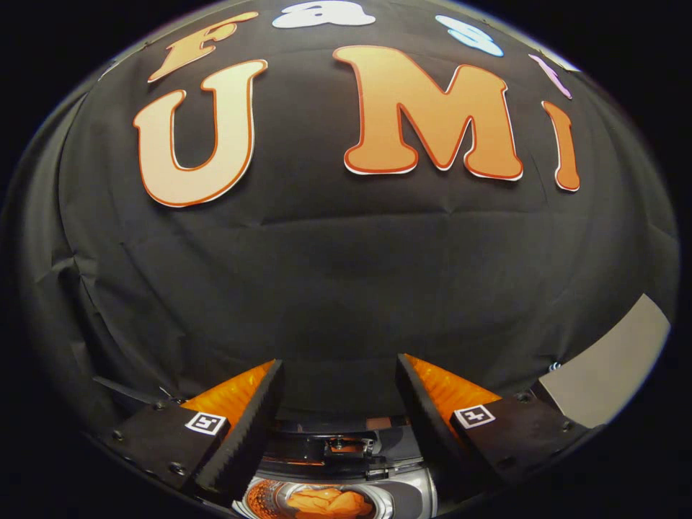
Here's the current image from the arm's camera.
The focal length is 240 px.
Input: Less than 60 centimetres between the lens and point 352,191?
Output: yes
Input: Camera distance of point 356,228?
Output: 42.1 centimetres
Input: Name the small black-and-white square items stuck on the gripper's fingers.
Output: Fiducial marker tags
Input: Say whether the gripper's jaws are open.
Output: Yes, there is a gap between the two jaws.
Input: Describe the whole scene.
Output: A wide fisheye view shows a black cloth backdrop with cut-out letters in orange, cream, white, blue and purple near the top. Two gripper fingers with orange parts and black-and-white square tags reach in from the bottom. A pale grey flat panel sits at the lower right, and a shiny metallic object with orange in it is at the bottom centre.
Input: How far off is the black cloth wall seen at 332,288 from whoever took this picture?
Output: 46.3 centimetres
